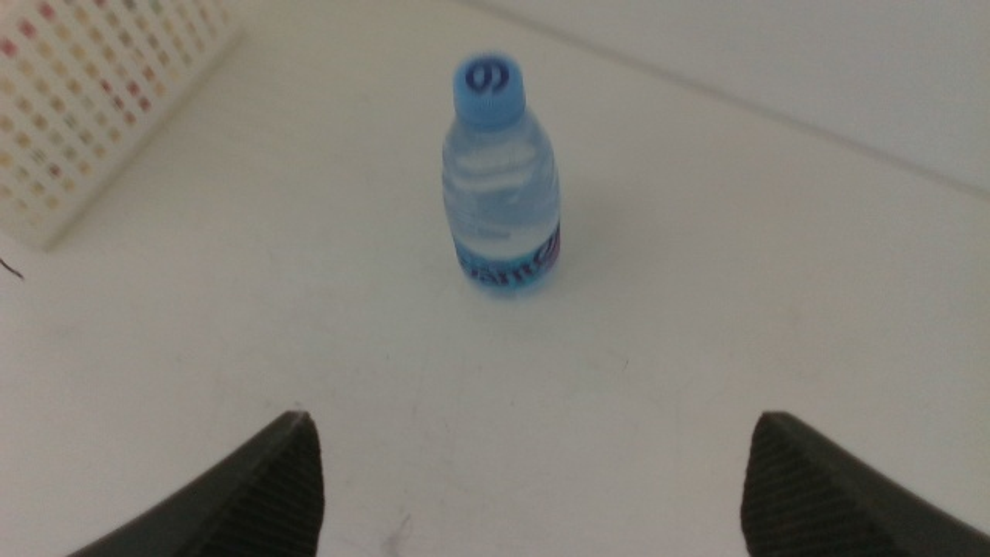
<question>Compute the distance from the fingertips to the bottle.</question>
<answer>approximately 21.8 cm</answer>
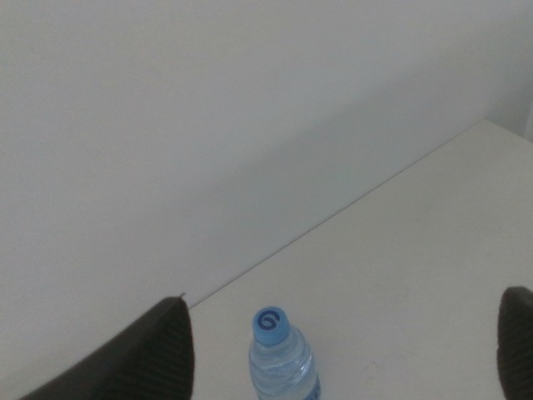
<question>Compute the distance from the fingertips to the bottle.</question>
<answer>approximately 35.7 cm</answer>
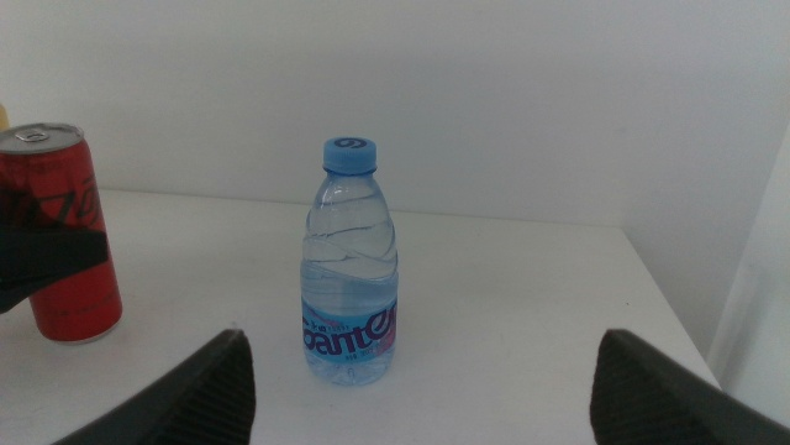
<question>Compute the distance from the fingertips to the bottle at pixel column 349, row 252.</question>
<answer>approximately 21.9 cm</answer>
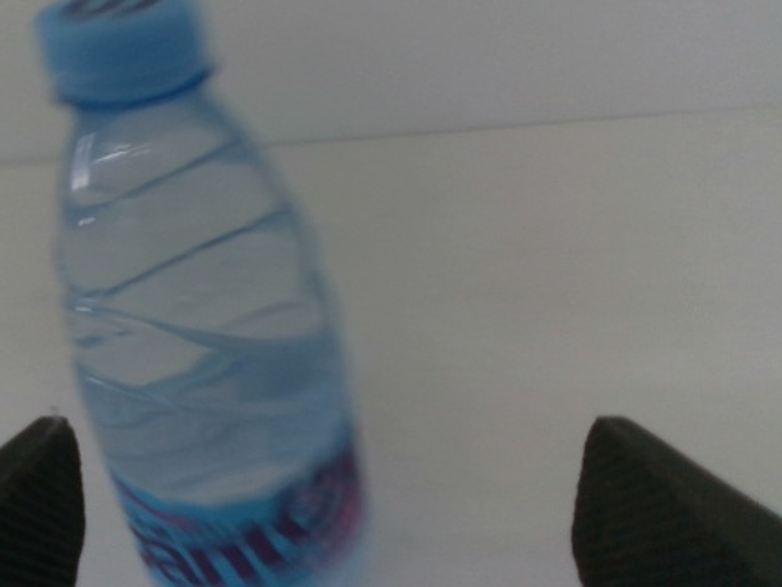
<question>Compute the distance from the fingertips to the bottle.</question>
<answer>approximately 5.6 cm</answer>
